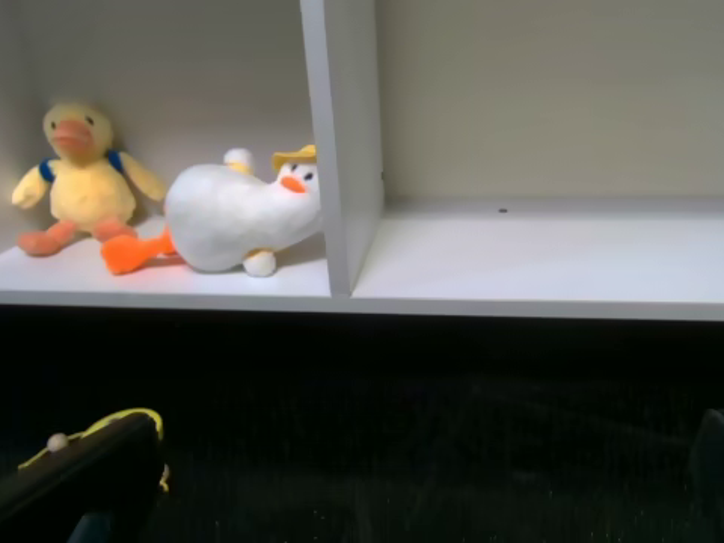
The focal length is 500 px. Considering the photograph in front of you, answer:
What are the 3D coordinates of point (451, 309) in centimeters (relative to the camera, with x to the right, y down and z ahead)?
(5.8, 2.5, 31.5)

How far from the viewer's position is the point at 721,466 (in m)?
0.081

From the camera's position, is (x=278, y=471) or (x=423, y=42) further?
(x=423, y=42)

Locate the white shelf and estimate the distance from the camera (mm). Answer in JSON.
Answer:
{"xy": [610, 258], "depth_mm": 349}

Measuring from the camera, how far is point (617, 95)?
425mm

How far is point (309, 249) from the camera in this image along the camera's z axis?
38.7 centimetres

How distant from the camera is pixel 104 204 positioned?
438 millimetres

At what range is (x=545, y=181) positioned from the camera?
0.468 m

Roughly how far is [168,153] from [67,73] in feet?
0.350

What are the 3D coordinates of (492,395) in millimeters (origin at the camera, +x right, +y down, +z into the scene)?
(96, 91, 356)

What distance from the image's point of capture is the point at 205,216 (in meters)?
0.341

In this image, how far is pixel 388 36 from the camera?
429 millimetres

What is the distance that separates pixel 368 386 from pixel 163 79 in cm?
32.6

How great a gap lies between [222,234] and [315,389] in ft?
0.442

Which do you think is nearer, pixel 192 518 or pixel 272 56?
pixel 192 518

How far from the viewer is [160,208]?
0.486 meters

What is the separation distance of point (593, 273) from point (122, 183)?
1.318ft

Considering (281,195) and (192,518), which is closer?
(192,518)
